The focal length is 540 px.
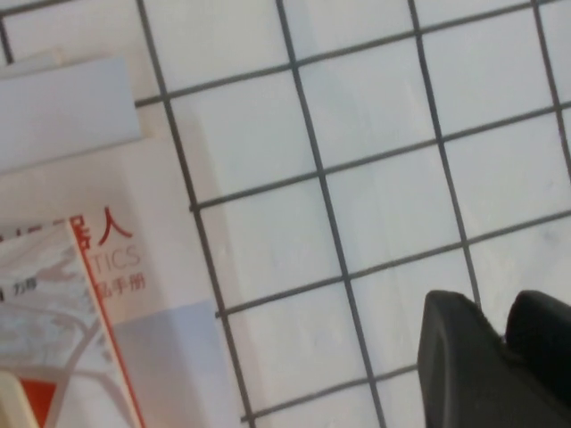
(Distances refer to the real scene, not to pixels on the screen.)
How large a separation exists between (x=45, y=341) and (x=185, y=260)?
5.0 centimetres

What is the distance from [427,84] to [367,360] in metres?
0.106

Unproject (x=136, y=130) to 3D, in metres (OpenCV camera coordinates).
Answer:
(-0.049, -0.031, 0.188)

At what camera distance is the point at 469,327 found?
0.095 meters

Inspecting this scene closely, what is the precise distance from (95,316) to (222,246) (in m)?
0.050

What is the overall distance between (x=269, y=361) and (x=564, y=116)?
0.476 ft

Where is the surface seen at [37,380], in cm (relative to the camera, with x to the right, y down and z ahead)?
(-7.4, 4.9, 16.7)

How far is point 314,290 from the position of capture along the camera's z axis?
0.201m

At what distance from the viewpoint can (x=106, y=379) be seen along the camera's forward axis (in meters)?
0.170

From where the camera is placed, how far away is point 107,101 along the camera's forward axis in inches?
7.41

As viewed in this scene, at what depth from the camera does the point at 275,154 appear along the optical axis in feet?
0.648

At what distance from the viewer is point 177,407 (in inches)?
7.40

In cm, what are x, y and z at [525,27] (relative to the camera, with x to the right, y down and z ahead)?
(9.2, -7.3, 20.5)

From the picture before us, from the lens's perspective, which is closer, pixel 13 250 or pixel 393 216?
pixel 13 250

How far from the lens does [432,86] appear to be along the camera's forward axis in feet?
0.664

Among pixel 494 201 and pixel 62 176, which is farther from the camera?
pixel 494 201

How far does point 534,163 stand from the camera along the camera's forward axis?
0.680ft

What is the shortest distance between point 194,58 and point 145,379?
0.114 meters

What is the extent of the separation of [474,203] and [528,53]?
0.060 m

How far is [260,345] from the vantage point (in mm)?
199
